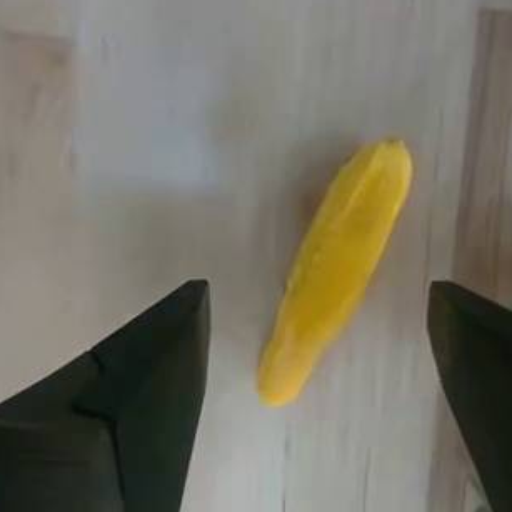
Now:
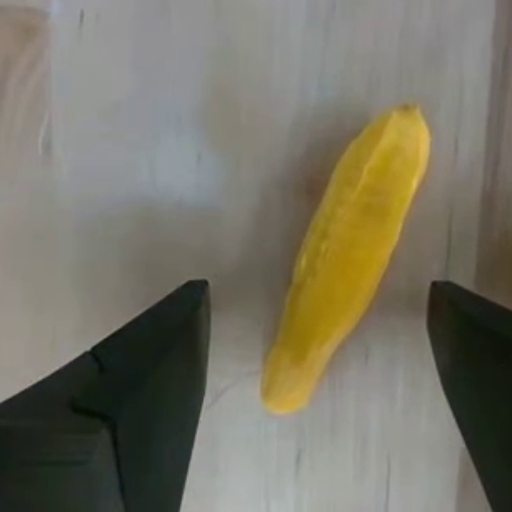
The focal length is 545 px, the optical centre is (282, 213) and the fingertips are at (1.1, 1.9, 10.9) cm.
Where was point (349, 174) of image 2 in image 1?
[339, 197]
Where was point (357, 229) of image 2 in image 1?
[346, 244]
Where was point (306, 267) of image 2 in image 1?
[299, 275]
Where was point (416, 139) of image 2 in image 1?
[399, 168]
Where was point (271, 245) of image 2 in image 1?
[268, 253]
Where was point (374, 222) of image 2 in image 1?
[361, 239]
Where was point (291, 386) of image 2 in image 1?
[283, 380]
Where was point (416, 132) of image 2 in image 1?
[399, 162]
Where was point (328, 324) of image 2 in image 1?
[318, 327]
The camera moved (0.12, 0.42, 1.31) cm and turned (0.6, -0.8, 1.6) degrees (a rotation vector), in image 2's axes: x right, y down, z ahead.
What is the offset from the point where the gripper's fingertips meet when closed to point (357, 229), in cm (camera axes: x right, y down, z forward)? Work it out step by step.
Same point in image 1: (346, 244)
Lens distortion: small
With the camera's turn undone = (346, 244) rotated by (-0.6, 0.8, -1.6) degrees = (355, 248)
Shift in y = 248 - 229 = 19 px
Pixels from centre = 248 - 213 = 35 px
Depth = (focal length × move down - pixels from centre × move ahead) / shift = (545 × 0.42 - 35 × 1.31) / 19 = (228.9 - 45.85) / 19 = 183.05 / 19 = 9.6 cm
Right of the camera = (x - centre x) × depth / focal length = (357 - 282) × 9.6 / 545 = 1.3 cm
Down from the camera = (y - centre y) × depth / focal length = (229 - 213) × 9.6 / 545 = 0.3 cm
Offset = (right, down, depth) - fingertips = (1.3, 0.3, 9.6) - (1.1, 1.9, 10.9) = (0.2, -1.6, -1.3) cm
Between the fingers? no
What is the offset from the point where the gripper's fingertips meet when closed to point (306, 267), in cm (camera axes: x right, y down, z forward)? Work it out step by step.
Same point in image 1: (299, 275)
Lens distortion: small
With the camera's turn undone = (299, 275) rotated by (-0.6, 0.8, -1.6) degrees = (308, 280)
Shift in y = 280 - 267 = 13 px
Pixels from centre = 280 - 213 = 67 px
Depth = (focal length × move down - pixels from centre × move ahead) / shift = (545 × 0.42 - 67 × 1.31) / 13 = (228.9 - 87.77) / 13 = 141.13 / 13 = 10.9 cm
Right of the camera = (x - centre x) × depth / focal length = (306 - 282) × 10.9 / 545 = 0.5 cm
Down from the camera = (y - centre y) × depth / focal length = (267 - 213) × 10.9 / 545 = 1.1 cm
Offset = (right, down, depth) - fingertips = (0.5, 1.1, 10.9) - (1.1, 1.9, 10.9) = (-0.6, -0.8, 0.0) cm
Between the fingers? yes
